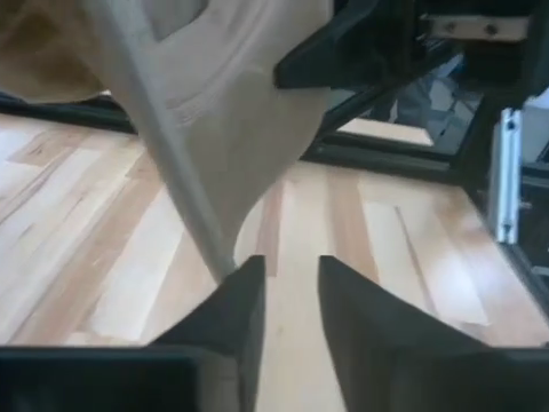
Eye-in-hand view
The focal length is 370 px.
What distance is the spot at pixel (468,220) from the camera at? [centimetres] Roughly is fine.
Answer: Approximately 44cm.
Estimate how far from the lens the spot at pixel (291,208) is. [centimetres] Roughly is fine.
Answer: Approximately 40cm.
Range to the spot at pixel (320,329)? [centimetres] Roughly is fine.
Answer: Approximately 28cm.
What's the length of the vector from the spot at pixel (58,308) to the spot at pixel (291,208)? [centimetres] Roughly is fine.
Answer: Approximately 24cm.
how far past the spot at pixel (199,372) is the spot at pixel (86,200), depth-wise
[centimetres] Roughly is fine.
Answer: Approximately 33cm.
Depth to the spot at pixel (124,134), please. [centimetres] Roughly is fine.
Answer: Approximately 49cm.
